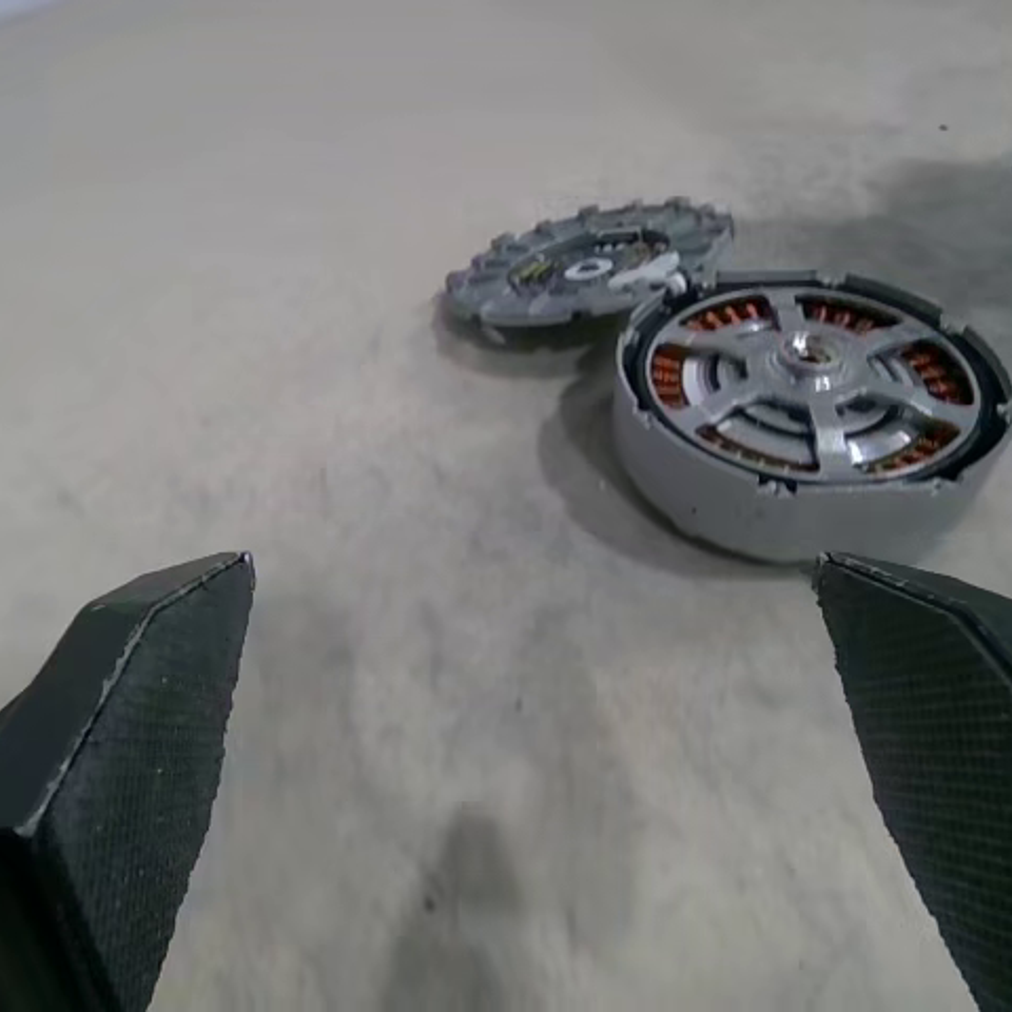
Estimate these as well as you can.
the black-rimmed rotor at (814, 380), width
A rough figure will do.
4 in
Find the depth of the black-rimmed rotor at (814, 380). A rough figure will do.
8 in
